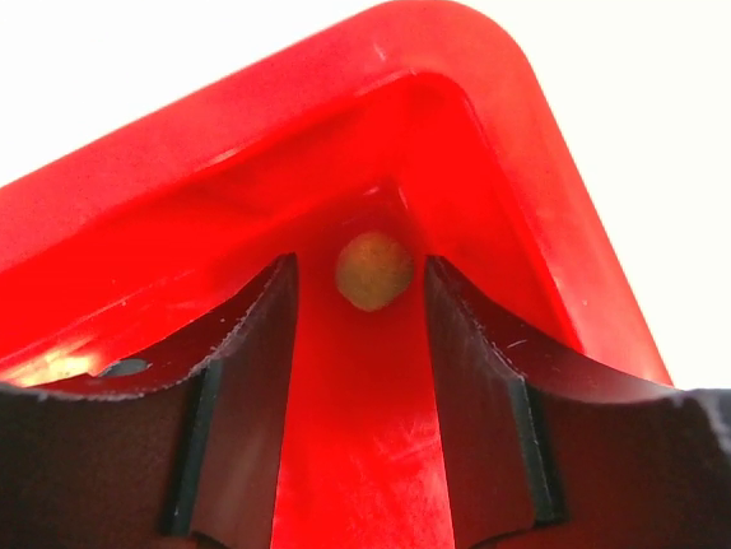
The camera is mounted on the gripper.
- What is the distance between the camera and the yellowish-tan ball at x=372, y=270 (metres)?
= 0.175
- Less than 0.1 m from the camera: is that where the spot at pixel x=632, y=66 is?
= No.
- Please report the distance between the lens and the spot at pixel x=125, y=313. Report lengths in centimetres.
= 17.7
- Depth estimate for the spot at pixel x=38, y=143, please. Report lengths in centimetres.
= 18.9
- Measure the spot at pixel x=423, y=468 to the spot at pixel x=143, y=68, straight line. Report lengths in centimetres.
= 18.4
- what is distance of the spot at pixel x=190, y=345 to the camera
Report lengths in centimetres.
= 9.0
